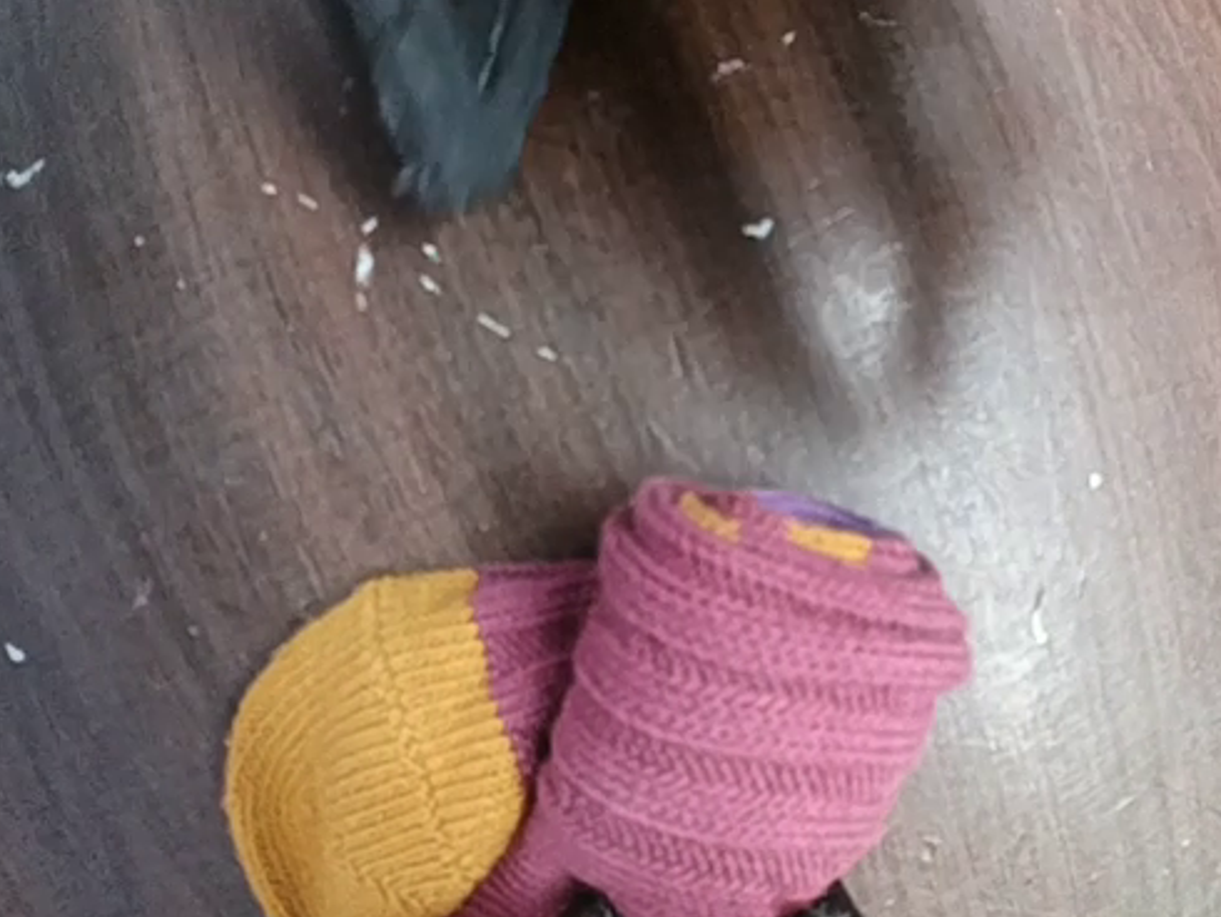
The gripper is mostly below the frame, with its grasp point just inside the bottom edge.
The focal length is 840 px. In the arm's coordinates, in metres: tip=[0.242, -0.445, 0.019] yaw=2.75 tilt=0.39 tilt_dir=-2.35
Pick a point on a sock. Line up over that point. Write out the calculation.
Sock: pixel (768, 651)
Where the gripper would land: (709, 911)
Error right in the picture ≈ 0.003 m
Error up in the picture ≈ 0.037 m
Picture right, in the arm's axes = (cos(yaw), sin(yaw)) = (cos(2.75), sin(2.75)) = (-0.924, 0.382)
Picture up, in the arm's axes = (-sin(yaw), cos(yaw)) = (-0.382, -0.924)
Move = error right · picture right + error up · picture up = 0.003 · (-0.924, 0.382) + 0.037 · (-0.382, -0.924) = (-0.017, -0.033) m
Target = tip + move = (0.242, -0.445) + (-0.017, -0.033) = (0.225, -0.478) m
Length of the move = √((-0.017)² + (-0.033)²) = 0.037 m
Already lined up (within 0.02 m)? 0.037 ≥ 0.02, so no
